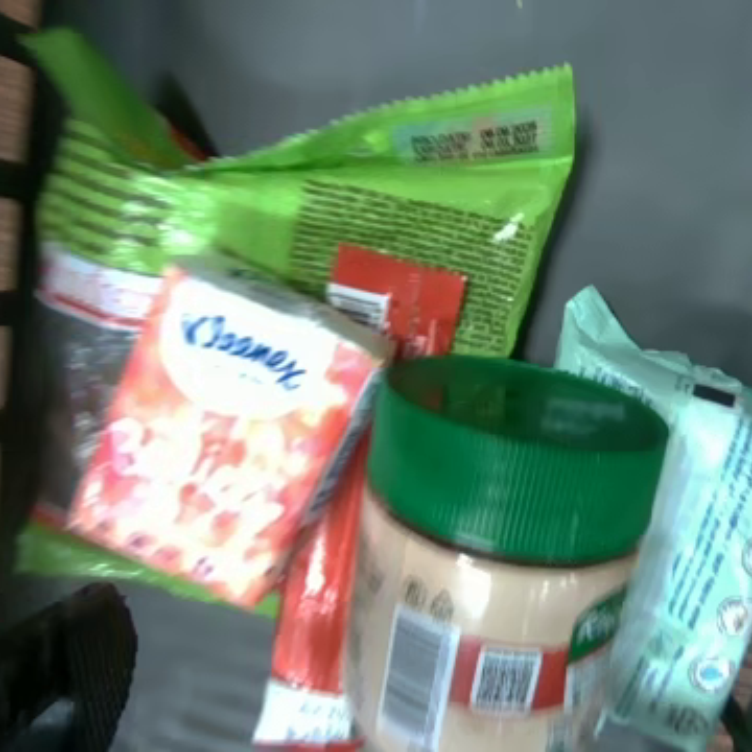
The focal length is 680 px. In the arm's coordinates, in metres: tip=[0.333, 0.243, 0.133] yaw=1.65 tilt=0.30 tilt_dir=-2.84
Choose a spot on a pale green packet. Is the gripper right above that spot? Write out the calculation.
Pale green packet: pixel (748, 445)
Spot straight below the gripper: (482, 525)
Error right in the image ~ 0.065 m
Error up in the image ~ 0.004 m
Image right, in the arm's axes = (cos(yaw), sin(yaw)) = (cos(1.65), sin(1.65)) = (-0.079, 0.997)
Image up, in the arm's axes = (-sin(yaw), cos(yaw)) = (-0.997, -0.079)
Move = error right * image right + error up * image up = 0.065 * (-0.079, 0.997) + 0.004 * (-0.997, -0.079) = (-0.009, 0.064) m
Target = tip + move = (0.333, 0.243) + (-0.009, 0.064) = (0.324, 0.307) m
Length of the move = sqrt((-0.009)**2 + 0.064**2) = 0.065 m
Lined up (within 0.02 m)? 0.065 >= 0.02, so no
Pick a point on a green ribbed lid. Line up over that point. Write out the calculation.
Green ribbed lid: pixel (517, 450)
Spot straight below the gripper: (482, 525)
Error right in the image ~ 0.006 m
Error up in the image ~ 0.015 m
Image right, in the arm's axes = (cos(yaw), sin(yaw)) = (cos(1.65), sin(1.65)) = (-0.079, 0.997)
Image up, in the arm's axes = (-sin(yaw), cos(yaw)) = (-0.997, -0.079)
Move = error right * image right + error up * image up = 0.006 * (-0.079, 0.997) + 0.015 * (-0.997, -0.079) = (-0.015, 0.005) m
Target = tip + move = (0.333, 0.243) + (-0.015, 0.005) = (0.318, 0.248) m
Length of the move = sqrt((-0.015)**2 + 0.005**2) = 0.016 m
Lined up to begin with (within 0.02 m)? 0.016 < 0.02, so yes
